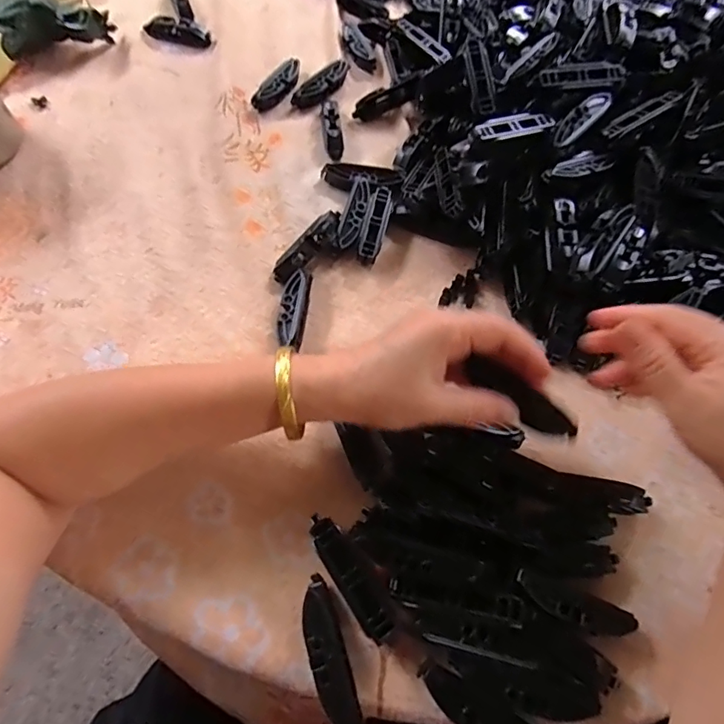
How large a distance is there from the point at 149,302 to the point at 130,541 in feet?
0.59

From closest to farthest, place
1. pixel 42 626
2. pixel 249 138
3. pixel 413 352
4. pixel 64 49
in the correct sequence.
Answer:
pixel 413 352 → pixel 249 138 → pixel 64 49 → pixel 42 626

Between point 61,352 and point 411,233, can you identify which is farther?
point 411,233

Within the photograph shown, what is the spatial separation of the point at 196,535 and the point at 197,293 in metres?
0.19

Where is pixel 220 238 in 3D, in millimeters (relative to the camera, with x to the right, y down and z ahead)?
(-122, -106, 408)

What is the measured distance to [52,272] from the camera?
1.272 feet

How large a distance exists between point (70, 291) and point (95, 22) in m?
0.34

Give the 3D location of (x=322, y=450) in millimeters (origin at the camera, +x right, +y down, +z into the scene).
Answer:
(-27, 62, 331)

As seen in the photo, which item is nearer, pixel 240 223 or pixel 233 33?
pixel 240 223

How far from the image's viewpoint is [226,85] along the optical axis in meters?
0.49

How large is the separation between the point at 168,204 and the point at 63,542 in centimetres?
28.3

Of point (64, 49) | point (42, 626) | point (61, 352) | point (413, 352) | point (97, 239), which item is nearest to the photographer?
point (413, 352)

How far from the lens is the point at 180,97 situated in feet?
1.60

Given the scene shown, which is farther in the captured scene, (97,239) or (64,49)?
(64,49)

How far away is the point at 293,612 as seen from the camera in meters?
0.28

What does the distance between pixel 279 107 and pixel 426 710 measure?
0.52 meters

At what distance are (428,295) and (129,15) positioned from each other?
50.9cm

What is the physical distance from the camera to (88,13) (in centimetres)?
49.8

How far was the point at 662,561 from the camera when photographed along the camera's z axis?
0.993 feet

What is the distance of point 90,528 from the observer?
0.989 feet

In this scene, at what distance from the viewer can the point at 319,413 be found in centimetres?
26.7

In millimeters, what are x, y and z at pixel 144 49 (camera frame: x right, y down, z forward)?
(-242, -348, 525)

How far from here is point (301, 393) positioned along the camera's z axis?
0.26 meters
